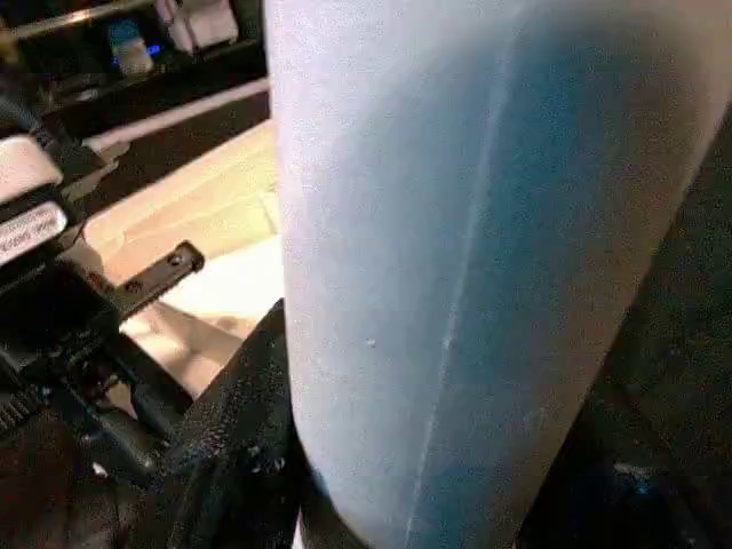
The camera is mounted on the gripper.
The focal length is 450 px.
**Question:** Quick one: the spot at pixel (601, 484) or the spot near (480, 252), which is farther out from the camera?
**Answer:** The spot at pixel (601, 484)

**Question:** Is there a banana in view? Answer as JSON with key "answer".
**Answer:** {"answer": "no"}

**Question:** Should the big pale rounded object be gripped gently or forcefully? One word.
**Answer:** Gently

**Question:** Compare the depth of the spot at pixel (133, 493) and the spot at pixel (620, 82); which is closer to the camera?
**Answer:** The spot at pixel (620, 82)

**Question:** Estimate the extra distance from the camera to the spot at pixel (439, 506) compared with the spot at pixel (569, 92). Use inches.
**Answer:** 1.1 inches

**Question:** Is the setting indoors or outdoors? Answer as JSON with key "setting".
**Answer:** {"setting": "indoors"}

